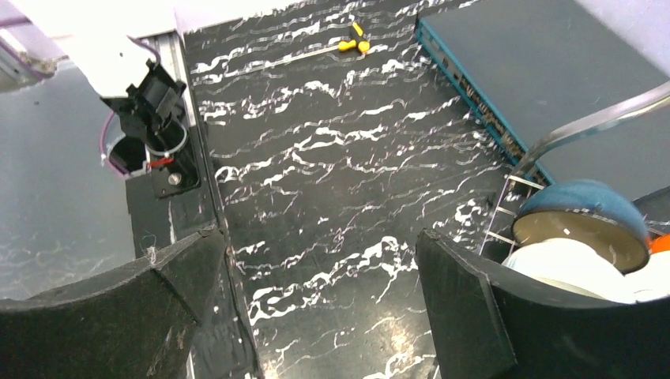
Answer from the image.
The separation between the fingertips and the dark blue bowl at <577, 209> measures 29.5 centimetres.
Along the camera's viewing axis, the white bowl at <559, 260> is 31.3 centimetres out.
